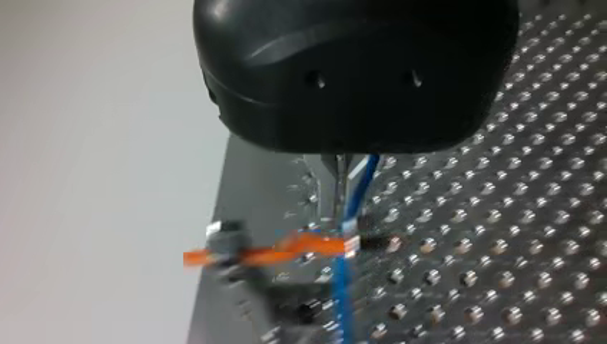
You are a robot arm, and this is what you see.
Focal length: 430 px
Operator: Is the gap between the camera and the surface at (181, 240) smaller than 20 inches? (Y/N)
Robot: Y.
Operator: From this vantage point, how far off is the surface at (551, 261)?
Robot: Roughly 9.8 inches.
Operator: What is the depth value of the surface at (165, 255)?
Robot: Roughly 10.5 inches.
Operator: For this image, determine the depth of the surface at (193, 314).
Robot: Roughly 9.6 inches.
